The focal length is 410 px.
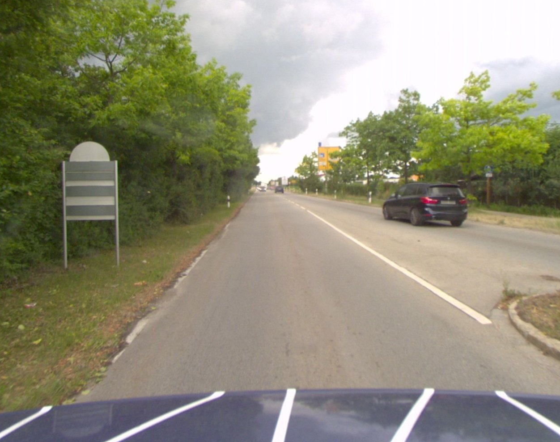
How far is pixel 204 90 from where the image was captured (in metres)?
11.3

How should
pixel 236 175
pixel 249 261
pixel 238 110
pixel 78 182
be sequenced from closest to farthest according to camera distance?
pixel 78 182, pixel 249 261, pixel 238 110, pixel 236 175

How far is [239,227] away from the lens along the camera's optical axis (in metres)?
17.0

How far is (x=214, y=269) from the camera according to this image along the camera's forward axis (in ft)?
28.3

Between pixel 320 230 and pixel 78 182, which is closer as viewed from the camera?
pixel 78 182

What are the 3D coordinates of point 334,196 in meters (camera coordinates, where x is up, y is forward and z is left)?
(2.97, 47.12, -6.46)

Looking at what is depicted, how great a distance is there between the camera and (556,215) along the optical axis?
21.0 meters

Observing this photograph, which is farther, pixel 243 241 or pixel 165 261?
pixel 243 241

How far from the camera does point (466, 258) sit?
8.93 m

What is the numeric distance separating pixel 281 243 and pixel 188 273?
13.7ft

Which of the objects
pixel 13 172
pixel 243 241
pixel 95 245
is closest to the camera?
pixel 13 172

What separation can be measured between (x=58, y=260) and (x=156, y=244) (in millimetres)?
3644

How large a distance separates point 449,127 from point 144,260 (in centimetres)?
1576

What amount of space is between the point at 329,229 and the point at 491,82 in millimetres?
11339

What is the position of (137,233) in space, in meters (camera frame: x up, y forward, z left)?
(-0.34, 12.50, 4.28)

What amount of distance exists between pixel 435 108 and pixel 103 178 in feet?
81.5

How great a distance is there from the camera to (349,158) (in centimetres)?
3793

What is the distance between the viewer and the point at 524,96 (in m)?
18.1

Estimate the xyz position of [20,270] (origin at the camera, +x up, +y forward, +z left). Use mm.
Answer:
(-886, 7762, 4757)

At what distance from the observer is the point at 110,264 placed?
9.83m

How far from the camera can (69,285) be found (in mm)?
7677

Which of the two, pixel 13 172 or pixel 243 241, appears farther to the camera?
pixel 243 241

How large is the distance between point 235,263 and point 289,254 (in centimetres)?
144
